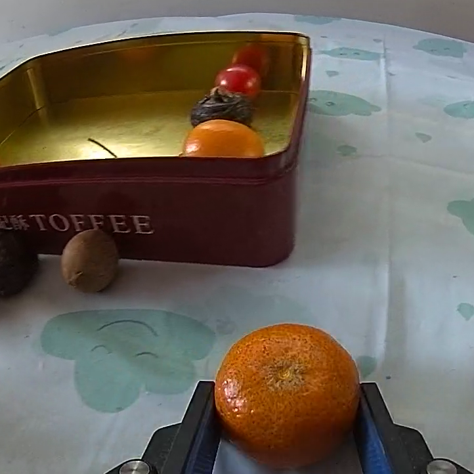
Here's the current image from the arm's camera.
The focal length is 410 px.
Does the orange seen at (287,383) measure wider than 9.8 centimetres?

No

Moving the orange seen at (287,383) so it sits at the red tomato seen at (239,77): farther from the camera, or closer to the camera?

Farther

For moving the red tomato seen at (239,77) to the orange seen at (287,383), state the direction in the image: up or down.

Down

